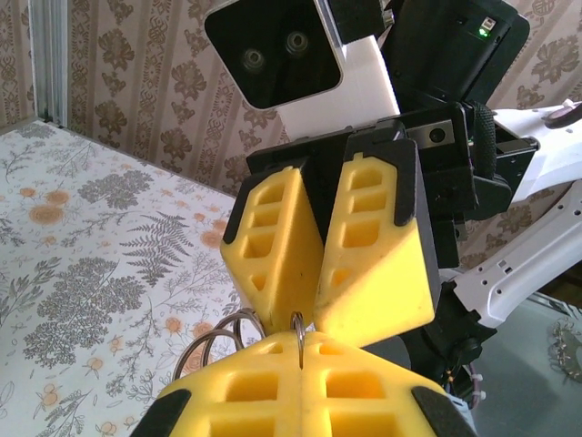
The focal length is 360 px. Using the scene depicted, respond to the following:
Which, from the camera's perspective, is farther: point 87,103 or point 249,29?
point 87,103

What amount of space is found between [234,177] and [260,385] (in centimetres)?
70.7

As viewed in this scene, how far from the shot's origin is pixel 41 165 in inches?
22.52

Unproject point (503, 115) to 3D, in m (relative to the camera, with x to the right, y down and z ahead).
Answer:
(0.165, -0.082, 0.276)

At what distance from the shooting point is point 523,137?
25.5 cm

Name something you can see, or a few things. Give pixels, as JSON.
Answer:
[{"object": "thin steel ring", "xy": [298, 332]}]

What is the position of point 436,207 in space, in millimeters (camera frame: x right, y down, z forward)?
(60, -5, 149)

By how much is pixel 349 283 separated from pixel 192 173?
0.724 metres

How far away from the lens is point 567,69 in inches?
22.24

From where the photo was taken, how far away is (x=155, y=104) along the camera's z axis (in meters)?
0.693

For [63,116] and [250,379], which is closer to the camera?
[250,379]

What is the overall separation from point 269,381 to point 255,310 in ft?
0.095

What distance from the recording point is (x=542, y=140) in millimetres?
254

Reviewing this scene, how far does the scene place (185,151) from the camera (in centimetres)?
74.1

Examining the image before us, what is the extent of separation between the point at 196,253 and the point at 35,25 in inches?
19.51

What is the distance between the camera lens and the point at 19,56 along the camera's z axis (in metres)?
0.613

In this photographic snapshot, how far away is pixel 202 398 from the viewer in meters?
0.062

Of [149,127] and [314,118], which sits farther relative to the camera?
[149,127]
